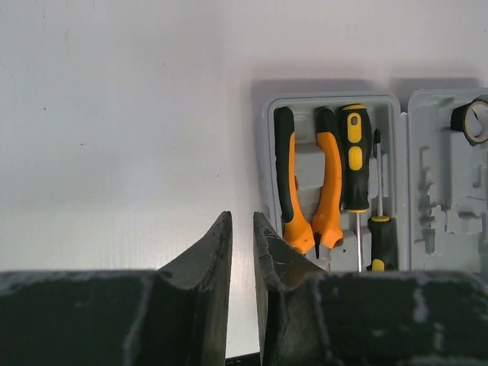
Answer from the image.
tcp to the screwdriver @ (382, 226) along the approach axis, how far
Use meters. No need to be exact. 0.05 m or so.
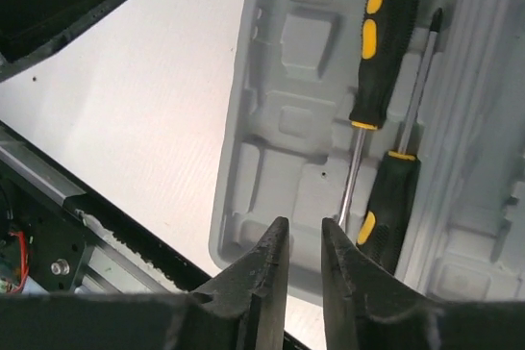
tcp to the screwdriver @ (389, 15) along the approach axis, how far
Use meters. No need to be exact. 0.10 m or so.
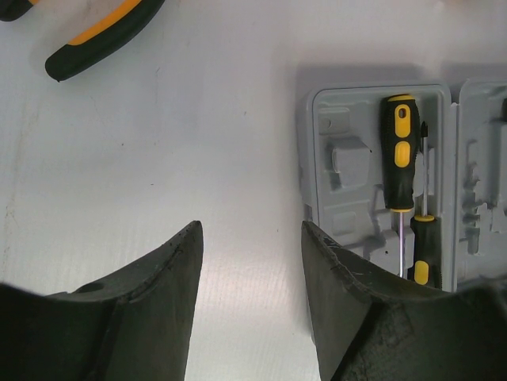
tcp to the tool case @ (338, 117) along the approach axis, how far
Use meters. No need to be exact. 0.10 m or so.
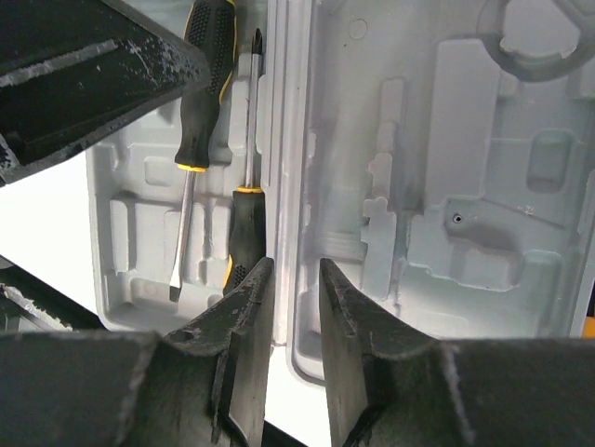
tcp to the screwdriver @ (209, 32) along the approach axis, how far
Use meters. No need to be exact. 0.09 m or so.
